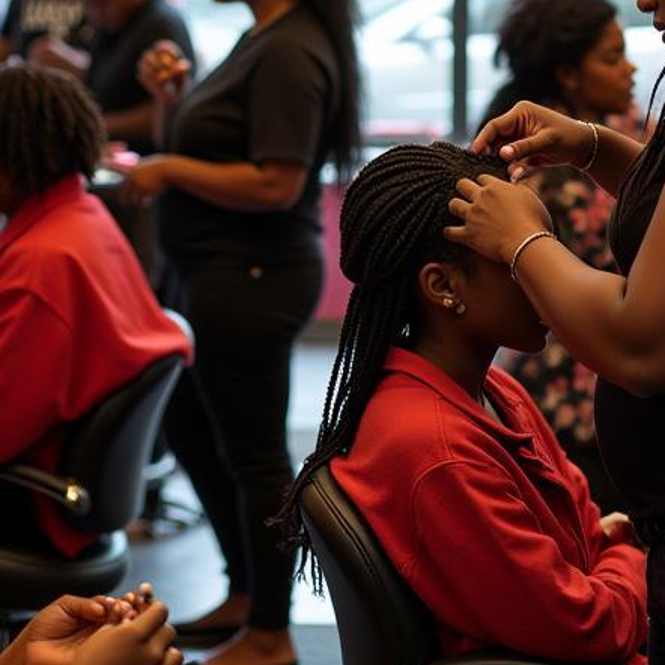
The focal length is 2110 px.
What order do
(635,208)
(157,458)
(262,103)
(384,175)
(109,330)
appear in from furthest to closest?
1. (157,458)
2. (262,103)
3. (109,330)
4. (384,175)
5. (635,208)

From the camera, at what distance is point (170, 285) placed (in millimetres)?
5275

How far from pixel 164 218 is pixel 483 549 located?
6.71 ft

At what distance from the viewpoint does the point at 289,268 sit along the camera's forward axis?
13.1 feet

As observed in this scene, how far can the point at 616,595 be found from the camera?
2.23m

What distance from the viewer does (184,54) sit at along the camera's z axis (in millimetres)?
5454

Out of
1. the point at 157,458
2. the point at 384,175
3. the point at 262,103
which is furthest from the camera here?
the point at 157,458

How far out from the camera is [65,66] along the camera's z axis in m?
5.94

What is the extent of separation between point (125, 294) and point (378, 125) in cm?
439

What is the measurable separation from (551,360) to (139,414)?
27.2 inches

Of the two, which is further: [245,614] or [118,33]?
[118,33]

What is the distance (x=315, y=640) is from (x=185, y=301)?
0.80 meters

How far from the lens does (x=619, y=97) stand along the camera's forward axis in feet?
12.0

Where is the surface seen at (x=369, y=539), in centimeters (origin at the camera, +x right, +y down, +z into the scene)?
(4, 21, 217)

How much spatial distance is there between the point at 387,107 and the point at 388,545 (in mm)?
5486

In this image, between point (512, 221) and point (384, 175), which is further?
point (384, 175)

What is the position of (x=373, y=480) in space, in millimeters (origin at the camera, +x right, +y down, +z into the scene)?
(43, 153, 2198)

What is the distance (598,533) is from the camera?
2.43 meters

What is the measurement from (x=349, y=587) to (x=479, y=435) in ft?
0.67

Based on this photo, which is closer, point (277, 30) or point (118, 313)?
point (118, 313)

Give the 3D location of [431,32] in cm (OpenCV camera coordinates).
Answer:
(35, -107, 749)

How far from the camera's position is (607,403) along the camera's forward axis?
6.33ft

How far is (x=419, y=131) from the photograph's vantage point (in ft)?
24.9
